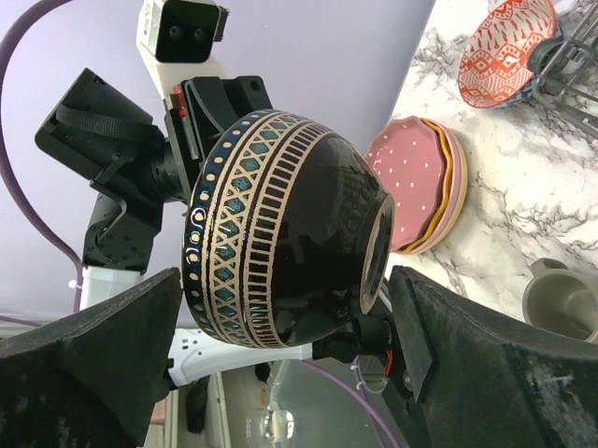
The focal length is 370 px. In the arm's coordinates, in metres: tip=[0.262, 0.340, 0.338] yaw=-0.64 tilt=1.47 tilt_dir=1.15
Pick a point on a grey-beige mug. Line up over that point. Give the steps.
Grey-beige mug: pixel (562, 296)
Spot straight below the gripper: (287, 274)
Error right in the picture ≈ -0.069 m, after correcting for the viewing angle (in raw pixels, the point is right of the landing spot)
Error up in the picture ≈ 0.041 m, after correcting for the viewing angle (in raw pixels, the point is below the landing spot)
Picture right, in the arm's axes = (cos(yaw), sin(yaw)) = (cos(-0.64), sin(-0.64)) = (0.802, -0.597)
Picture up, in the arm's axes = (-sin(yaw), cos(yaw)) = (0.597, 0.802)
Move = error right × picture right + error up × picture up = -0.069 × (0.802, -0.597) + 0.041 × (0.597, 0.802) = (-0.031, 0.074) m
Target = tip + move = (0.262, 0.340) + (-0.031, 0.074) = (0.231, 0.414) m
Distance to move = √((-0.031)² + 0.074²) = 0.080 m
Lined up to begin with (within 0.02 m)? 0.080 ≥ 0.02, so no
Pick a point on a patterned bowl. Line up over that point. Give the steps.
Patterned bowl: pixel (290, 224)
Spot straight below the gripper: (287, 274)
Error right in the picture ≈ 0.028 m
Error up in the picture ≈ 0.007 m
Picture right, in the arm's axes = (cos(yaw), sin(yaw)) = (cos(-0.64), sin(-0.64)) = (0.802, -0.597)
Picture up, in the arm's axes = (-sin(yaw), cos(yaw)) = (0.597, 0.802)
Move = error right × picture right + error up × picture up = 0.028 × (0.802, -0.597) + 0.007 × (0.597, 0.802) = (0.027, -0.011) m
Target = tip + move = (0.262, 0.340) + (0.027, -0.011) = (0.289, 0.329) m
Distance to move = √(0.027² + (-0.011)²) = 0.029 m
Lined up to begin with (within 0.02 m)? 0.029 ≥ 0.02, so no
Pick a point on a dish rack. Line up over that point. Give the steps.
Dish rack: pixel (563, 64)
Spot straight below the gripper: (287, 274)
Error right in the picture ≈ 0.030 m
Error up in the picture ≈ 0.209 m
Picture right, in the arm's axes = (cos(yaw), sin(yaw)) = (cos(-0.64), sin(-0.64)) = (0.802, -0.597)
Picture up, in the arm's axes = (-sin(yaw), cos(yaw)) = (0.597, 0.802)
Move = error right × picture right + error up × picture up = 0.030 × (0.802, -0.597) + 0.209 × (0.597, 0.802) = (0.149, 0.150) m
Target = tip + move = (0.262, 0.340) + (0.149, 0.150) = (0.411, 0.490) m
Distance to move = √(0.149² + 0.150²) = 0.211 m
Lined up to begin with (within 0.02 m)? 0.211 ≥ 0.02, so no
